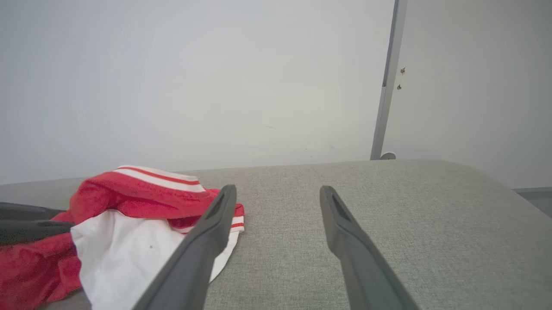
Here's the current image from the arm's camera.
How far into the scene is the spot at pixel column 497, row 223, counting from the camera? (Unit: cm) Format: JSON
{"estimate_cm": 22.9}
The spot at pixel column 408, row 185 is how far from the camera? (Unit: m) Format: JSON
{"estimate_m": 0.304}
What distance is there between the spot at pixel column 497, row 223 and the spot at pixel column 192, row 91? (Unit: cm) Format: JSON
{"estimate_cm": 54.4}
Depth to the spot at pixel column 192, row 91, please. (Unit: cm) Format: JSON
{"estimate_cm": 47.7}
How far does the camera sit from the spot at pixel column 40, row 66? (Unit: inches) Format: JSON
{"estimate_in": 17.3}
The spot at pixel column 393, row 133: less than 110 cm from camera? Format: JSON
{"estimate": true}
